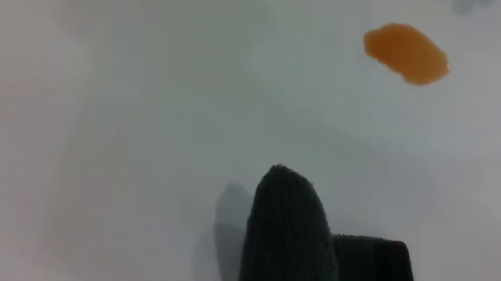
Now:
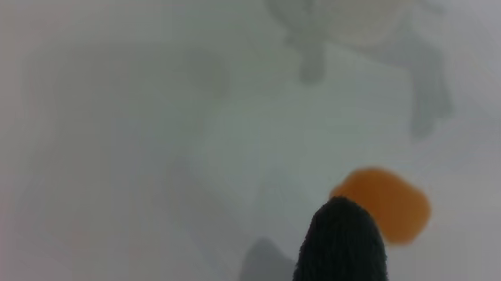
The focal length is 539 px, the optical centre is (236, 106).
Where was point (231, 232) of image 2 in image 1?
[279, 41]
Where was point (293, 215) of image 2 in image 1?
[333, 44]
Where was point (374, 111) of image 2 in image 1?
out of view
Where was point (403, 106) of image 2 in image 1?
out of view
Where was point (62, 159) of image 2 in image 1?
out of view
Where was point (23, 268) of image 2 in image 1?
[111, 16]
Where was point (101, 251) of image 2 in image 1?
[173, 23]
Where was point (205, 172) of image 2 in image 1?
out of view
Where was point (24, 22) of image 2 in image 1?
out of view
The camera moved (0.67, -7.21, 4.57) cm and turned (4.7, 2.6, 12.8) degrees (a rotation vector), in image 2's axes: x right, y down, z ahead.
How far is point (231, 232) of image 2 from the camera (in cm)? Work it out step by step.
Same point in image 1: (279, 41)
Lens distortion: small
Without the rotation = (279, 41) rotated by (-4.7, -2.6, -12.8) degrees = (244, 80)
Shift in y = 80 - 232 = -152 px
Pixels from centre = 80 - 106 = -26 px
Depth = (focal length × move down - pixels from centre × move ahead) / shift = (539 × (-7.21) - (-26) × 4.57) / (-152) = (-3886.19 - (-118.82)) / (-152) = -3767.37 / (-152) = 24.8 cm
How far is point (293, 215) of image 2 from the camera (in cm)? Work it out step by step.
Same point in image 1: (333, 44)
Lens distortion: small
Without the rotation = (333, 44) rotated by (-4.7, -2.6, -12.8) degrees = (297, 71)
Shift in y = 71 - 215 = -144 px
Pixels from centre = 71 - 106 = -35 px
Depth = (focal length × move down - pixels from centre × move ahead) / shift = (539 × (-7.21) - (-35) × 4.57) / (-144) = (-3886.19 - (-159.95)) / (-144) = -3726.24 / (-144) = 25.9 cm
